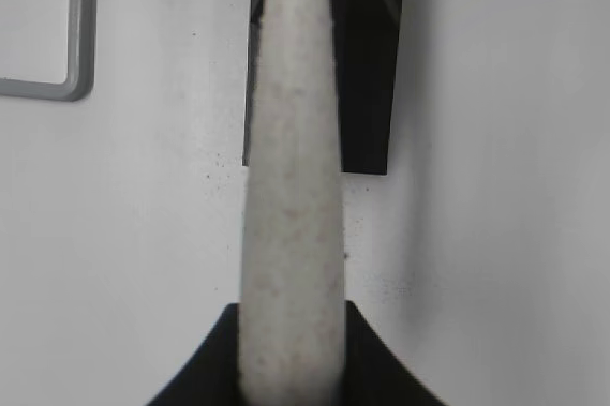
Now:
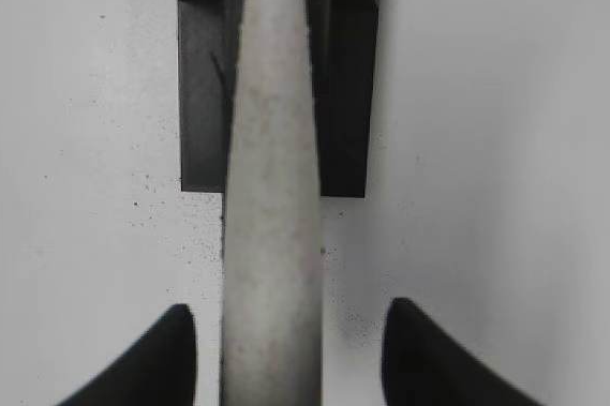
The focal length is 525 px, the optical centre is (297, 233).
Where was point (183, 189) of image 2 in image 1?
[244, 165]
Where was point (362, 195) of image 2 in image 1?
[385, 172]
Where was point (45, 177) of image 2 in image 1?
[143, 153]
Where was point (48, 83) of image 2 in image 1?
[151, 83]
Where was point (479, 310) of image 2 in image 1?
[483, 276]
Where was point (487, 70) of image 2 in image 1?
[487, 77]
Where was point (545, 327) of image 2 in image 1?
[541, 294]
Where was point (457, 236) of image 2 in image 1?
[463, 211]
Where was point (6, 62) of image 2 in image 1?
[123, 67]
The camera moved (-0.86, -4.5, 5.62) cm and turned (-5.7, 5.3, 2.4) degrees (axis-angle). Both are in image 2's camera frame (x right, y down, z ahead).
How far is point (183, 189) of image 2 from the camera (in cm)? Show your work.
Same point in image 1: (244, 165)
Lens distortion: small
With the camera's turn undone = (244, 165) rotated by (5.7, -5.3, -2.4) degrees = (189, 113)
Parallax in y = 113 − 189 = -76 px
Pixels from centre = 113 − 233 = -120 px
Depth = (focal length × move down − pixels from centre × move ahead) / parallax = (525 × (-4.5) − (-120) × 5.62) / (-76) = (-2362.5 − (-674.4)) / (-76) = -1688.1 / (-76) = 22.2 cm
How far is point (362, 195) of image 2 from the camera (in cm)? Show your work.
Same point in image 1: (385, 172)
Lens distortion: small
With the camera's turn undone = (385, 172) rotated by (5.7, -5.3, -2.4) degrees = (333, 117)
Parallax in y = 117 − 195 = -78 px
Pixels from centre = 117 − 233 = -116 px
Depth = (focal length × move down − pixels from centre × move ahead) / parallax = (525 × (-4.5) − (-116) × 5.62) / (-78) = (-2362.5 − (-651.92)) / (-78) = -1710.58 / (-78) = 21.9 cm
